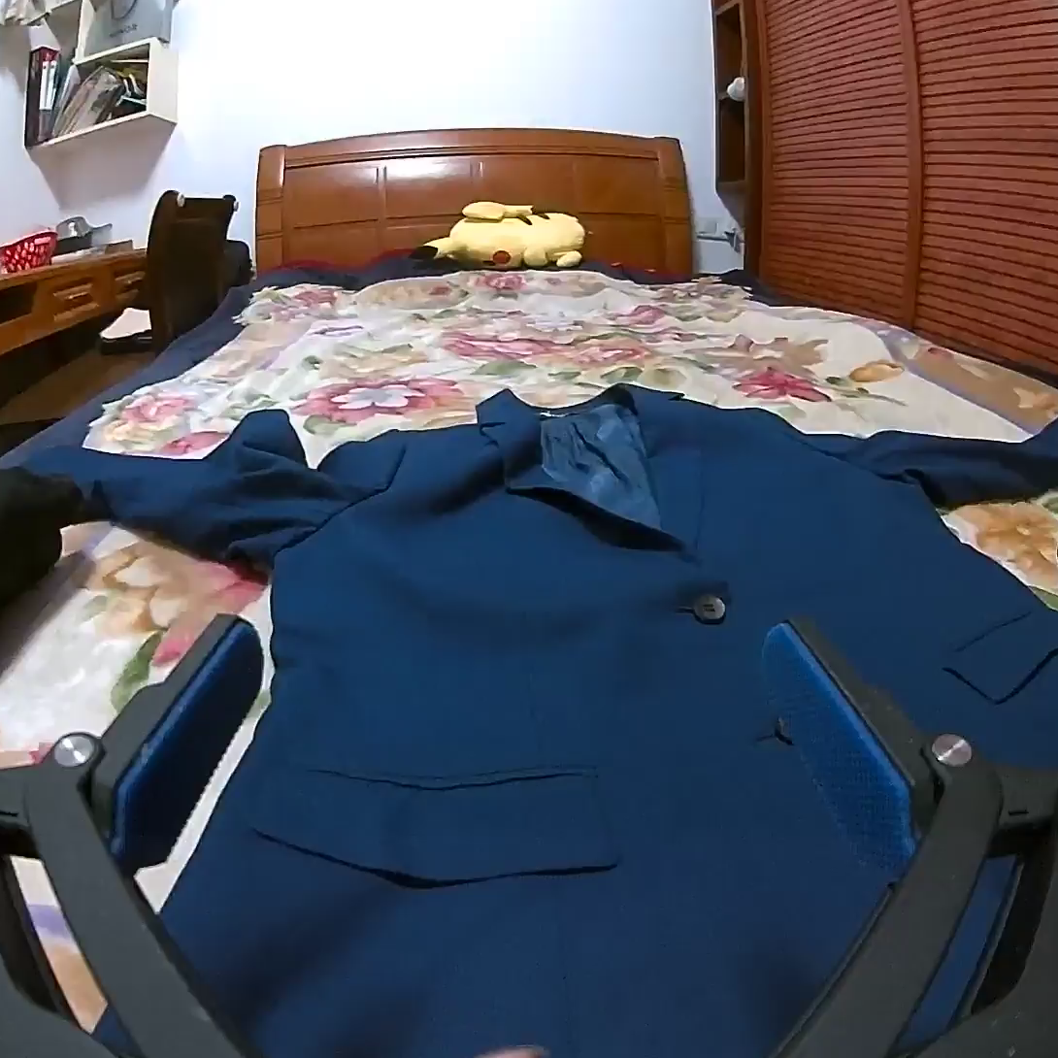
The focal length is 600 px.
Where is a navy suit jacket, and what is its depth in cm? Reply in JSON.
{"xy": [521, 629], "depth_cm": 28.6}
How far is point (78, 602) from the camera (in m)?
0.312
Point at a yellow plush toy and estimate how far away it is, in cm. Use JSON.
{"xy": [516, 236], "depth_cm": 164.6}
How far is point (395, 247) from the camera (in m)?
1.778
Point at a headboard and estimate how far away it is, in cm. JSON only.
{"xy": [472, 191], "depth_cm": 179.1}
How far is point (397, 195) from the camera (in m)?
1.765
